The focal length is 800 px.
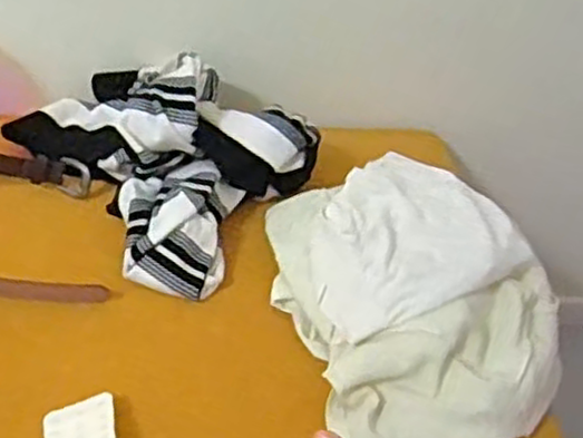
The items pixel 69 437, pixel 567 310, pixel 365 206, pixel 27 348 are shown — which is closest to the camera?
pixel 69 437

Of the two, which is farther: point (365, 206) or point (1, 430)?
point (365, 206)

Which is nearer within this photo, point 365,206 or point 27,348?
point 27,348

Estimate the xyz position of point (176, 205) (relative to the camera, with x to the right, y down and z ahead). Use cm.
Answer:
(-10.8, -1.3, 75.2)

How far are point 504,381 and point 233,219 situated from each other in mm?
326

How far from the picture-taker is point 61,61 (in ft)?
3.427

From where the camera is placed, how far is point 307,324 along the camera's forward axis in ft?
2.330

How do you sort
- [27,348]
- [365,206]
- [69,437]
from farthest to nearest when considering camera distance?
[365,206] → [27,348] → [69,437]

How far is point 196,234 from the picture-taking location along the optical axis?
74.2 cm

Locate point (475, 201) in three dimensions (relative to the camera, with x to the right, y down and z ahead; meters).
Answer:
(0.175, -0.017, 0.776)

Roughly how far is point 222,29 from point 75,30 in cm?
21.3

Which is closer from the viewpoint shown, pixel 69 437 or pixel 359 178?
pixel 69 437

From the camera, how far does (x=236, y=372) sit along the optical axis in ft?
2.197

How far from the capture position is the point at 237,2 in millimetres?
1136

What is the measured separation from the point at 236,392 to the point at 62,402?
140 millimetres

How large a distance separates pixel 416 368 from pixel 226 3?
0.659 metres

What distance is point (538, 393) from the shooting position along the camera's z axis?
26.97 inches

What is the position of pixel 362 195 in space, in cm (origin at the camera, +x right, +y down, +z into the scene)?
(6.6, -2.2, 74.8)

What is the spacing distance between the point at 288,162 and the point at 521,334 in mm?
283

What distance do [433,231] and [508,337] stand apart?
11.5 centimetres

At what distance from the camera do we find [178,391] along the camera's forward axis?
2.130ft

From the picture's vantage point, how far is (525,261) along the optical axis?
2.538 ft

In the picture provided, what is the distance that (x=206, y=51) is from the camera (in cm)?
115.6
